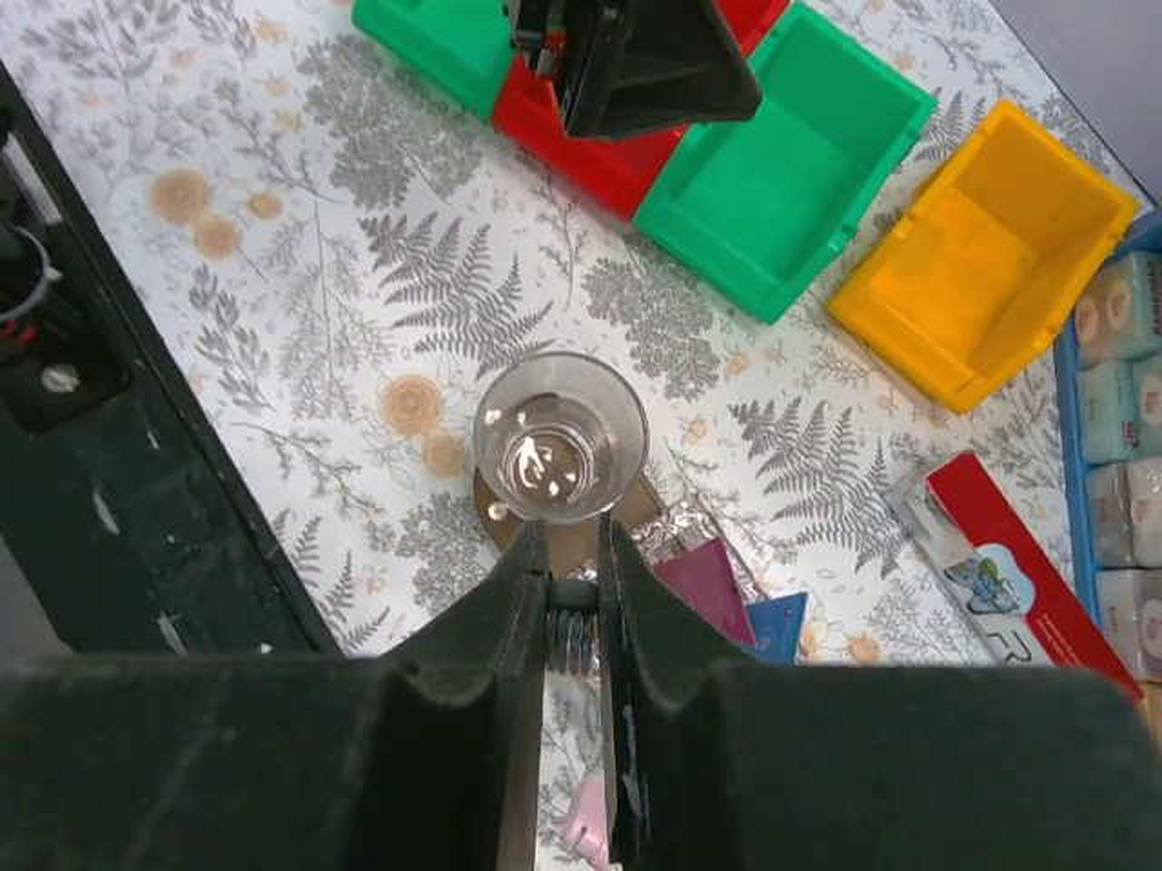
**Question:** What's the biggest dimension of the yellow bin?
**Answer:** 18.4 centimetres.

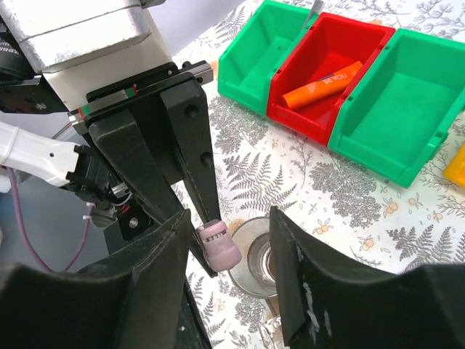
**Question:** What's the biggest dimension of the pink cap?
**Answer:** 3.5 centimetres.

